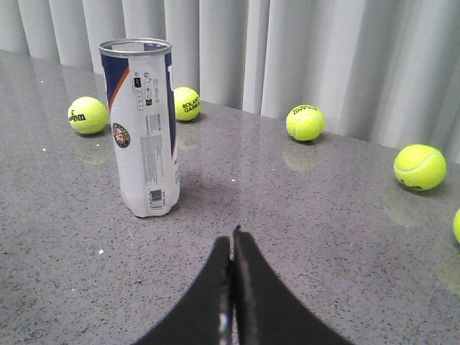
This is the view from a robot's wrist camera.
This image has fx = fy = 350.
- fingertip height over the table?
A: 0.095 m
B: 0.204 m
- B
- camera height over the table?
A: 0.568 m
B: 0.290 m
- B
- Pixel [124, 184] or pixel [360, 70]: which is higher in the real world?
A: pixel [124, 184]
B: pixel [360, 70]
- B
